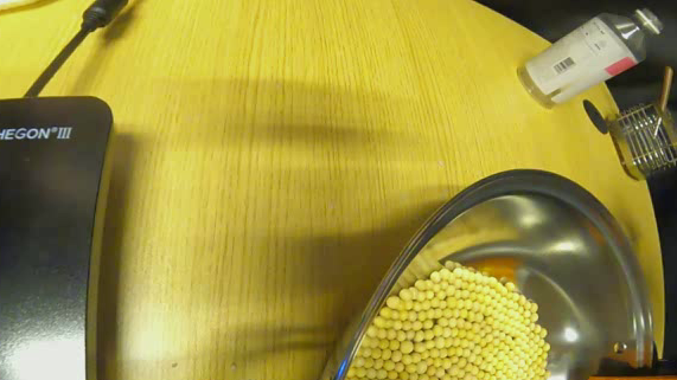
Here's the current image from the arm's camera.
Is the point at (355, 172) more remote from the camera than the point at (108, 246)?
Yes.

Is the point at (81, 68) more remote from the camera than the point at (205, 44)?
No.

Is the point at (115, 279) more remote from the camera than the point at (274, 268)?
No.

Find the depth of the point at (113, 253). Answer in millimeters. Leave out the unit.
148

